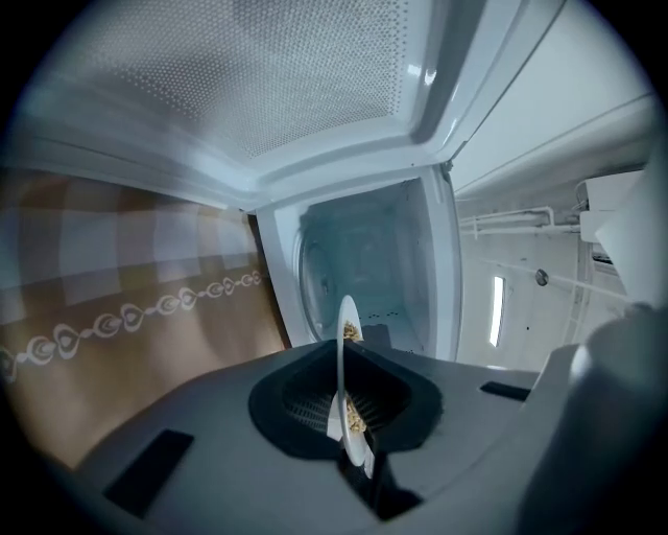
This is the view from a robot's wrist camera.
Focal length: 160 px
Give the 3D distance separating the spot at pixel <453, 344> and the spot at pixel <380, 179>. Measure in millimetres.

Approximately 228 millimetres.

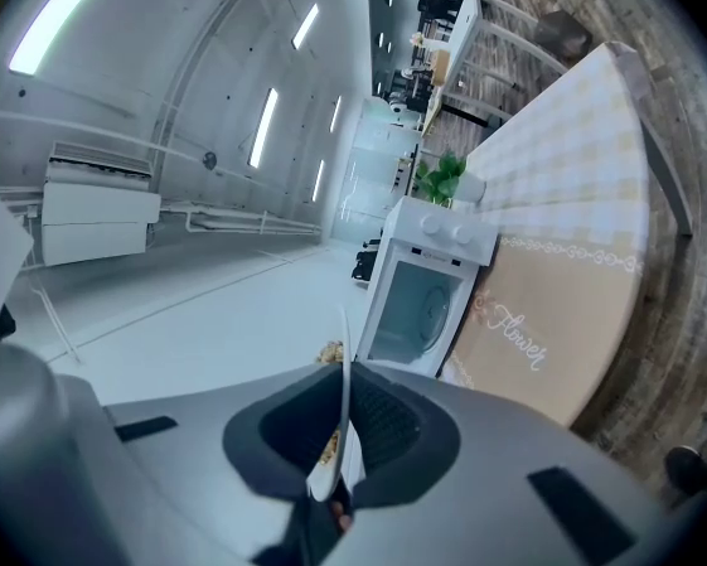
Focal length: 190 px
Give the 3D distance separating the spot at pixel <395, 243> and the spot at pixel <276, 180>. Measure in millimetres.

Approximately 4252 millimetres.

